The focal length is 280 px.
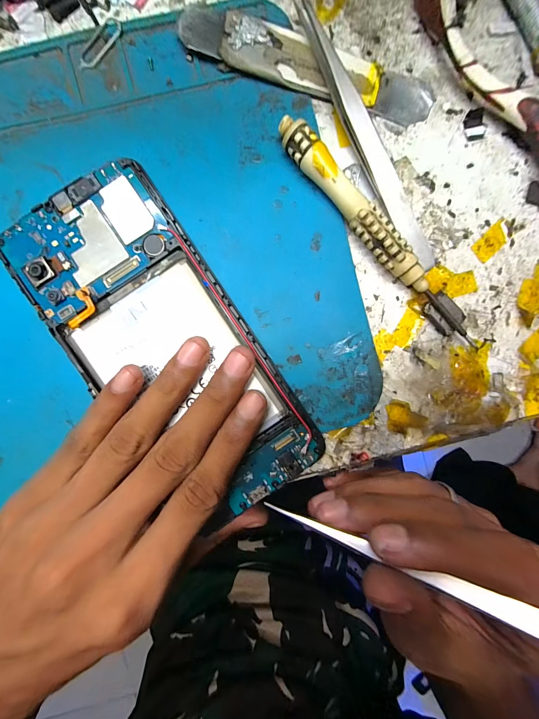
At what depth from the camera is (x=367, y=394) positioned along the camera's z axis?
0.129 m

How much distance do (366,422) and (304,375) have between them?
0.036 meters

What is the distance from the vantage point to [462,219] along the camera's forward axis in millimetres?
134

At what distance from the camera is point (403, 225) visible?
0.430ft

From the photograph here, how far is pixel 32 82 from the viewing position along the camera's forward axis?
0.414ft

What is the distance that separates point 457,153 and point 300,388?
133mm

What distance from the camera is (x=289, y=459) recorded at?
124mm

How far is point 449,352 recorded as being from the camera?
132 mm

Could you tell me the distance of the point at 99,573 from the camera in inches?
3.67

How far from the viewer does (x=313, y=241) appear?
0.130 metres

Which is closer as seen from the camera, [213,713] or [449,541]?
[449,541]

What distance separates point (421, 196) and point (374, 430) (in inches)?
4.37

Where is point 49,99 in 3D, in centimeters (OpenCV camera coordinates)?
(-9.8, -11.6, 12.7)

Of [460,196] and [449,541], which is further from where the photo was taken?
[460,196]

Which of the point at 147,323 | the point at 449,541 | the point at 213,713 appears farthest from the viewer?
the point at 213,713

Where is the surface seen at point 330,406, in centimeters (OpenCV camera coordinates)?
(2.8, 2.1, 12.9)

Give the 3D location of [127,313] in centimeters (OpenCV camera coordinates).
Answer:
(-6.0, -2.0, 12.1)

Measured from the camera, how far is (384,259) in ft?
0.407

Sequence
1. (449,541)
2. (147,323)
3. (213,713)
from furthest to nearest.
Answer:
(213,713) > (147,323) > (449,541)

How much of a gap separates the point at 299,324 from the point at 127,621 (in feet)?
0.397

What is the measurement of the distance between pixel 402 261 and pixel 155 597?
156 millimetres

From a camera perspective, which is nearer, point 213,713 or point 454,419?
point 454,419

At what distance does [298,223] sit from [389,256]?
43 millimetres
